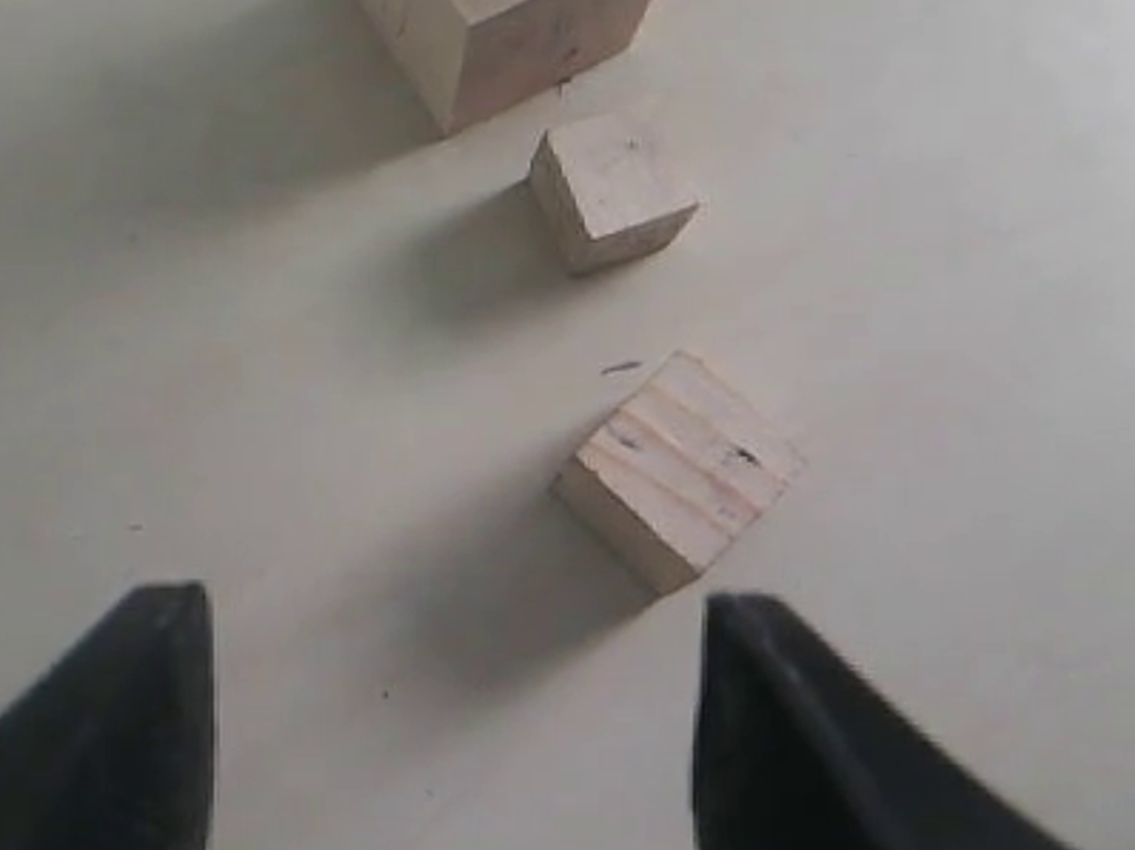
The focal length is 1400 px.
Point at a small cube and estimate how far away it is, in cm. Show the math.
Pixel: (680, 469)
Edge pixels: (610, 543), (747, 406)
Size in pixels = √((747 - 610)² + (543 - 406)²) = 194 px
Actual size ≈ 6.0 cm
Depth = focal length × actual size / size in pixels = 1400 × 6.0 / 194 = 43.3 cm
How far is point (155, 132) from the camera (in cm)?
47.5
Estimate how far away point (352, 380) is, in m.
0.454
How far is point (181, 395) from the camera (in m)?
0.447
